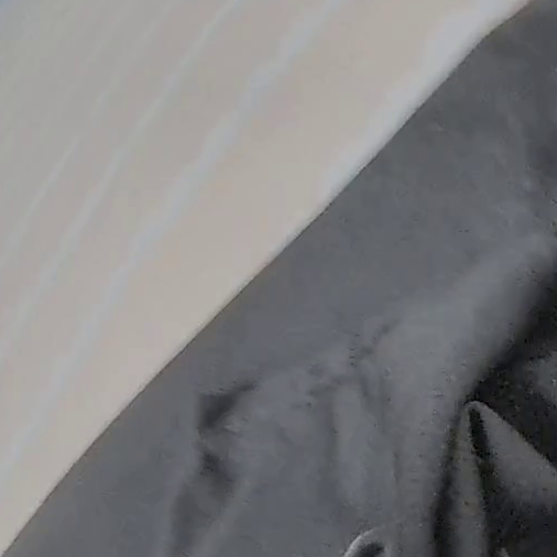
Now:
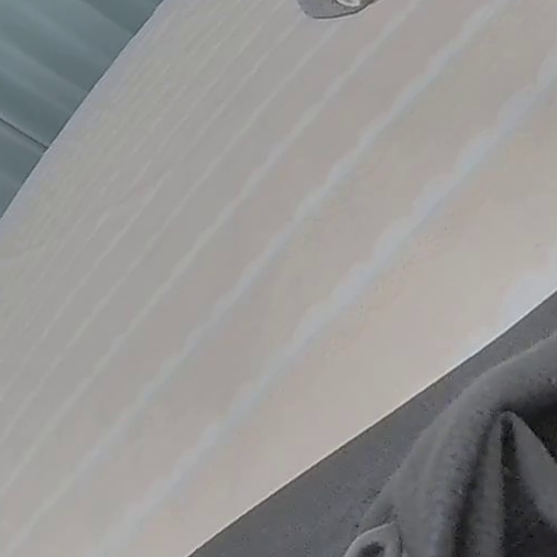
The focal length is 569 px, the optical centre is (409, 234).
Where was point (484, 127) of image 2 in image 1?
[309, 6]
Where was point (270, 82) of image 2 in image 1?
[118, 5]
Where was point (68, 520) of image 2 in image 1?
out of view
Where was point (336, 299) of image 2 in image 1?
[166, 207]
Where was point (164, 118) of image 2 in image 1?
[26, 64]
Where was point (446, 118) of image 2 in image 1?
[274, 5]
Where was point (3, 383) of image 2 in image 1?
out of view
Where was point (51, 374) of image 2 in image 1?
out of view
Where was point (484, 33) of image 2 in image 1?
out of view
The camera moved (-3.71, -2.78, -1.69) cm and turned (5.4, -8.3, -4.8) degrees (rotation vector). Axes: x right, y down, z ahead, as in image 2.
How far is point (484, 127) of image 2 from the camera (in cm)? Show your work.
In image 1: (309, 6)
Lens distortion: too large to triangulate
Depth by eye: about 26.9 cm
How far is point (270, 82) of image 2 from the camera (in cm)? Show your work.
In image 1: (118, 5)
Lens distortion: too large to triangulate
Depth by eye: about 46.0 cm
